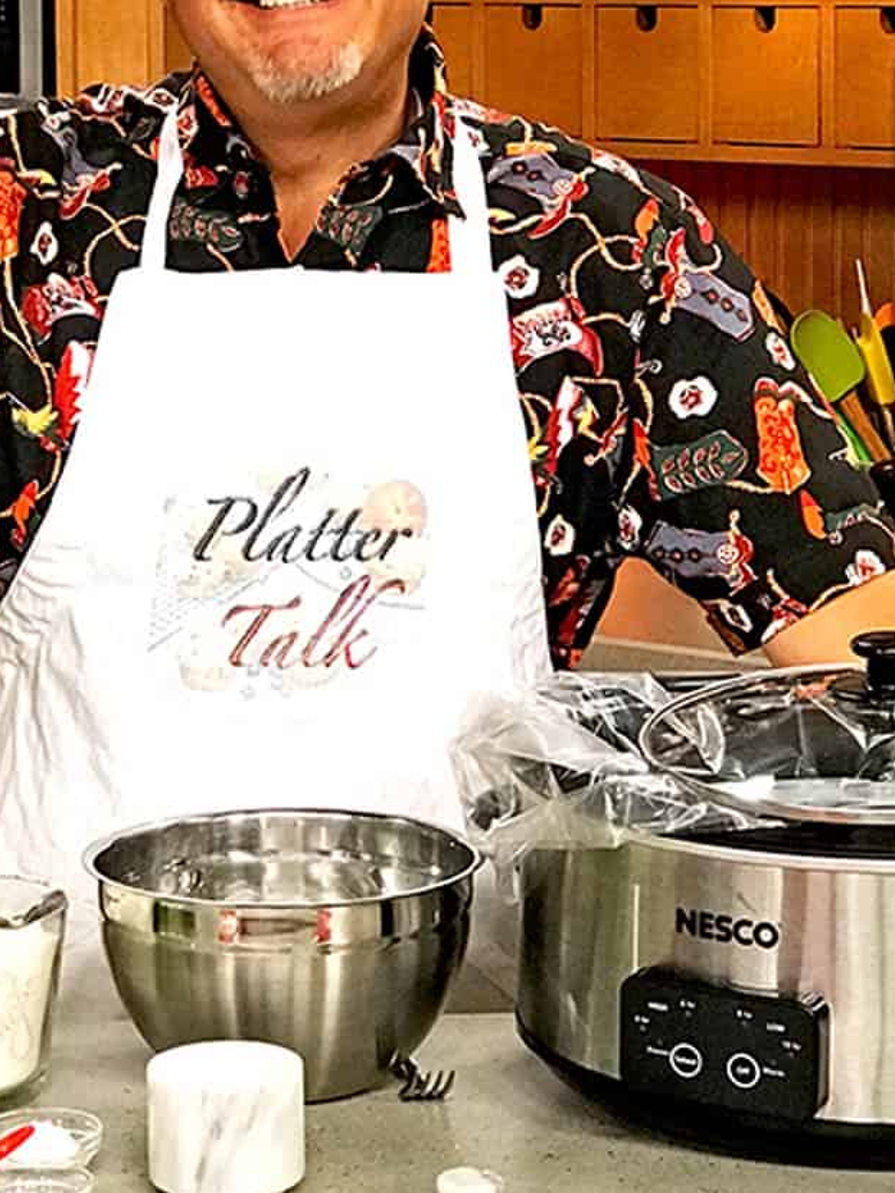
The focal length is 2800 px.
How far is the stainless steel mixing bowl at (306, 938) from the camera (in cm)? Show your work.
Edge pixels: (99, 925), (472, 925)
True size ≈ 17.7 cm
Size in the image = 472 - 99 = 373 px
Distance = focal length * true size / size in the image = 2800 * 17.7 / 373 = 132.9 cm
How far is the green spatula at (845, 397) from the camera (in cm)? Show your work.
Edge pixels: (804, 311), (892, 460)
True size ≈ 18.5 cm
Size in the image = sqrt((892 - 804)^2 + (460 - 311)^2) = 173 px
Distance = focal length * true size / size in the image = 2800 * 18.5 / 173 = 299.4 cm
